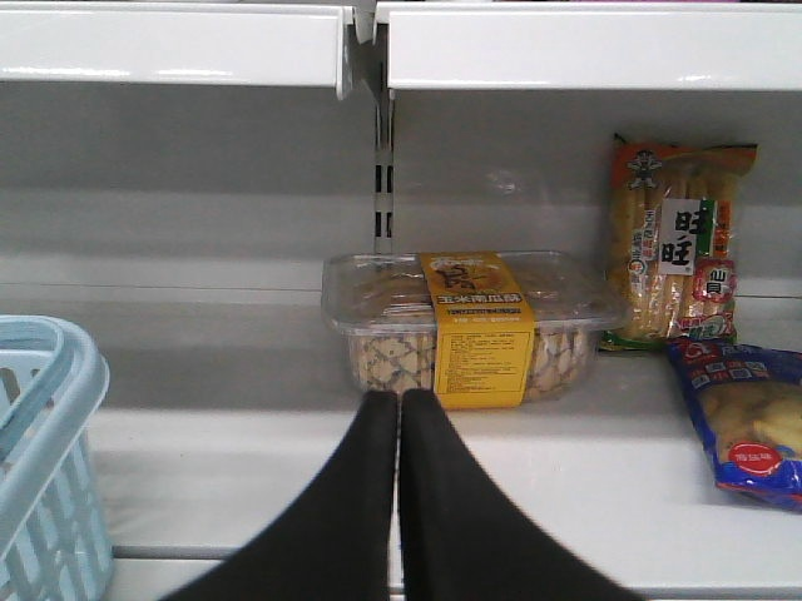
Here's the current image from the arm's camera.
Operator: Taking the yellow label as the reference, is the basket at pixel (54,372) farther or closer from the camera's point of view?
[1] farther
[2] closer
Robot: 2
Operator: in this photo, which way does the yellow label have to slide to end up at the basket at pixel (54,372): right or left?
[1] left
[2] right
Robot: 1
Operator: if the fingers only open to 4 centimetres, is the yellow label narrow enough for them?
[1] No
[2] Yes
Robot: 1
